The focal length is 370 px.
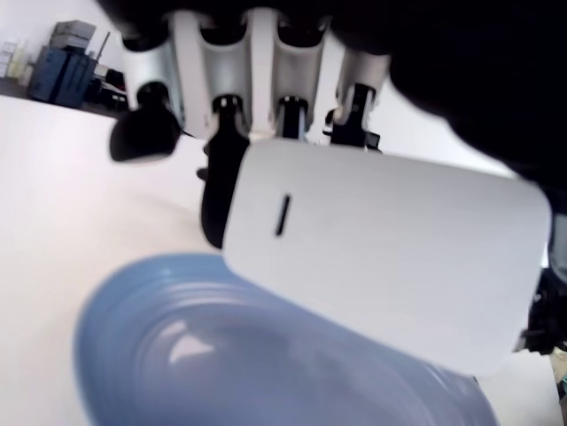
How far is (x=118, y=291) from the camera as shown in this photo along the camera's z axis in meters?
0.159

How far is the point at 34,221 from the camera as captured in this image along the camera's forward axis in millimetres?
179

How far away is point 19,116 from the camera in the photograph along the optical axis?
1.230 ft

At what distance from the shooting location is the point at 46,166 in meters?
0.267

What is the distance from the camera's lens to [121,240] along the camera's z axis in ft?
0.693

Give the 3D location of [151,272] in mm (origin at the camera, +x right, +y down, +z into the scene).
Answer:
(-67, 30, 179)

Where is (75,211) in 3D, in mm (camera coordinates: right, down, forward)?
(-139, -1, 218)

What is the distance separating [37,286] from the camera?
0.133 m

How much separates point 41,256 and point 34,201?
0.228 ft

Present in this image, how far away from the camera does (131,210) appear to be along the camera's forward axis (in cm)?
26.5

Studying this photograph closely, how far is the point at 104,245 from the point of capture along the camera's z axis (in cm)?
19.6

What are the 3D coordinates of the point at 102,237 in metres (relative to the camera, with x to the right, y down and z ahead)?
(-0.109, 0.014, 0.203)

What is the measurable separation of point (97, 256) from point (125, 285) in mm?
32

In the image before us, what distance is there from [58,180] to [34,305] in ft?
0.540

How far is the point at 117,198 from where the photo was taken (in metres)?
0.276
